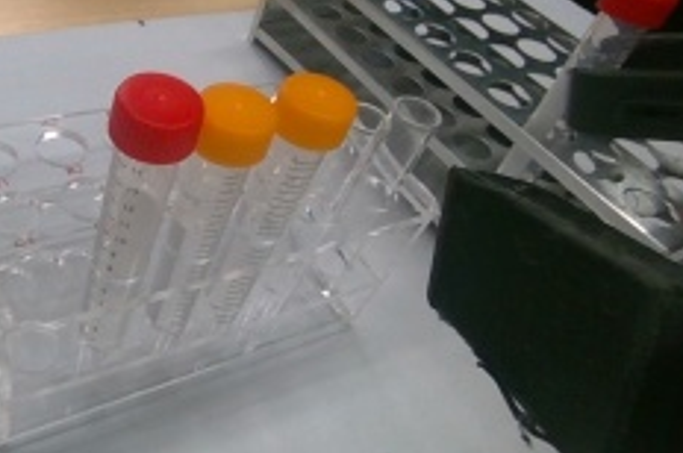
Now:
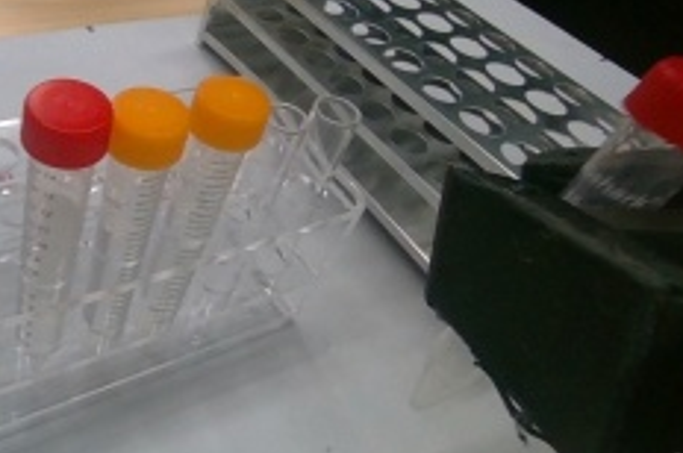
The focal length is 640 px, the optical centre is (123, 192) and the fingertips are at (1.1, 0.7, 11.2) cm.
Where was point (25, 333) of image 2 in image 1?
[90, 328]
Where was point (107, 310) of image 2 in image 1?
[172, 307]
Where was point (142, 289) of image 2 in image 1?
[208, 287]
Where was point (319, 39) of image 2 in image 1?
[377, 38]
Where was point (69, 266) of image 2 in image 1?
[143, 261]
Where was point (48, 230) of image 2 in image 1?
[128, 225]
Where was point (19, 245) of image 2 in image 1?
[90, 238]
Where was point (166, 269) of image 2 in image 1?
[237, 268]
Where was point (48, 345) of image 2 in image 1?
[112, 341]
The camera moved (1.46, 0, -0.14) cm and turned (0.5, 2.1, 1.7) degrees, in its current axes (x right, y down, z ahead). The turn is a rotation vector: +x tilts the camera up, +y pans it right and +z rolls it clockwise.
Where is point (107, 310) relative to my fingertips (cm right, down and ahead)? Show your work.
Match in image 1: (172, 307)
Lens distortion: small
Without the rotation = (172, 307) rotated by (-0.5, -2.1, -1.7) degrees = (152, 311)
Parallax in x = 152 - 107 = 45 px
Pixels from centre = 152 - 123 = 29 px
Depth = (focal length · move right - pixels from centre · move ahead) / parallax = (640 · 1.46 - 29 · (-0.14)) / 45 = (934.4 - (-4.06)) / 45 = 938.46 / 45 = 20.9 cm
Right of the camera = (x - centre x) · depth / focal length = (107 - 123) · 20.9 / 640 = -0.5 cm
Down from the camera = (y - centre y) · depth / focal length = (310 - 192) · 20.9 / 640 = 3.9 cm
Offset = (right, down, depth) - fingertips = (-0.5, 3.9, 20.9) - (1.1, 0.7, 11.2) = (-1.6, 3.2, 9.7) cm
Between the fingers? no
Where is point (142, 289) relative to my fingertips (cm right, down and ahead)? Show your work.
Match in image 1: (208, 287)
Lens distortion: small
Without the rotation = (208, 287) rotated by (-0.5, -2.1, -1.7) degrees = (187, 290)
Parallax in x = 187 - 142 = 45 px
Pixels from centre = 187 - 123 = 64 px
Depth = (focal length · move right - pixels from centre · move ahead) / parallax = (640 · 1.46 - 64 · (-0.14)) / 45 = (934.4 - (-8.96)) / 45 = 943.36 / 45 = 21.0 cm
Right of the camera = (x - centre x) · depth / focal length = (142 - 123) · 21.0 / 640 = 0.6 cm
Down from the camera = (y - centre y) · depth / focal length = (289 - 192) · 21.0 / 640 = 3.2 cm
Offset = (right, down, depth) - fingertips = (0.6, 3.2, 21.0) - (1.1, 0.7, 11.2) = (-0.5, 2.5, 9.8) cm
Between the fingers? no
